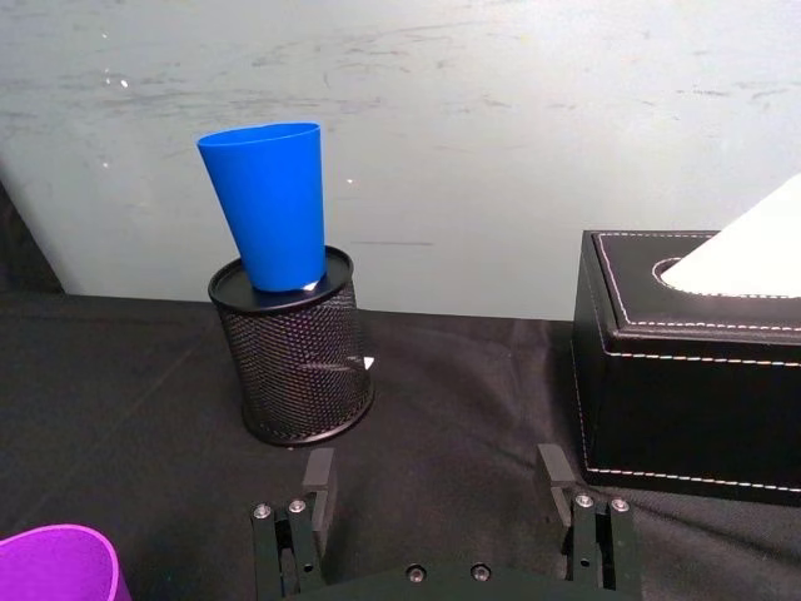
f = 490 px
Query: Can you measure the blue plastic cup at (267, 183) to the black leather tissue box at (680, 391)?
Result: 0.214 metres
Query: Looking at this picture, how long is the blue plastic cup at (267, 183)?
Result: 0.094 metres
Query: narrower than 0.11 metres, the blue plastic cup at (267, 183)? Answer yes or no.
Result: yes
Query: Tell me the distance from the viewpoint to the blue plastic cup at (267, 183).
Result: 0.237 metres
